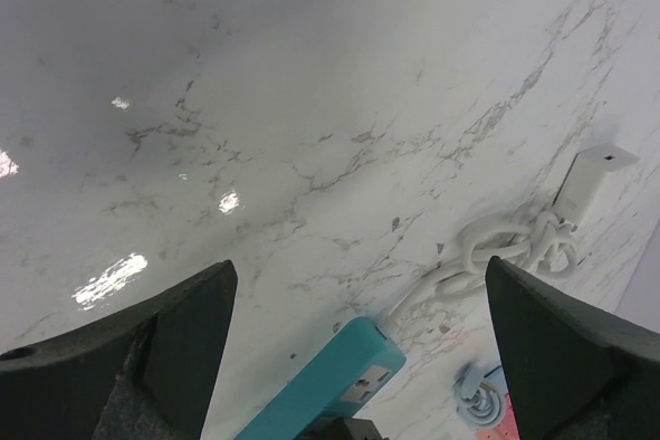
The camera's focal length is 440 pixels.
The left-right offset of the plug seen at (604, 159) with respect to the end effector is 20 cm right.
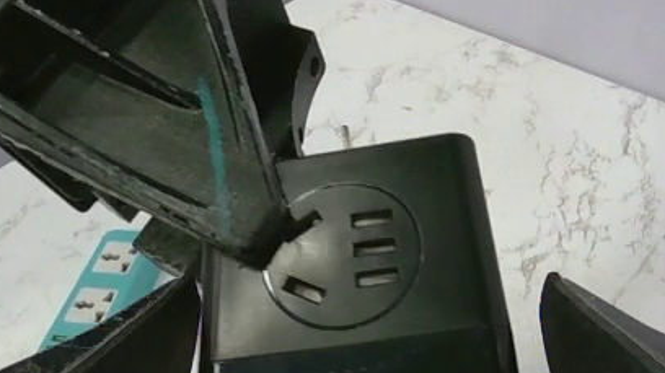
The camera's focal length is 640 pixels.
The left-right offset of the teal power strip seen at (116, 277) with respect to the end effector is 21 cm left.
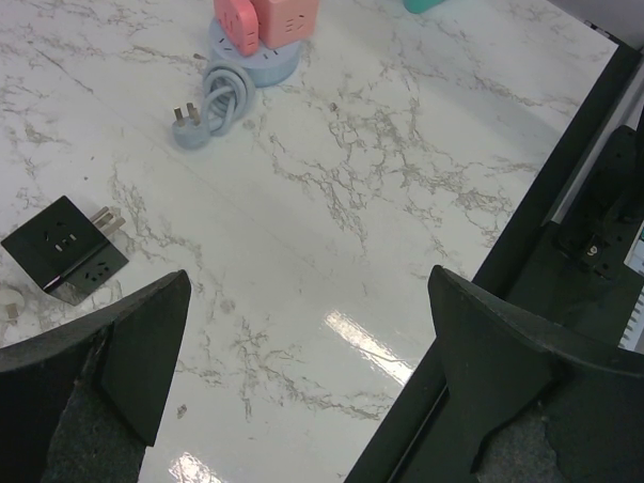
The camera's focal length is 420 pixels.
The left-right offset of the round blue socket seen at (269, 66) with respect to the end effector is 4 cm left.
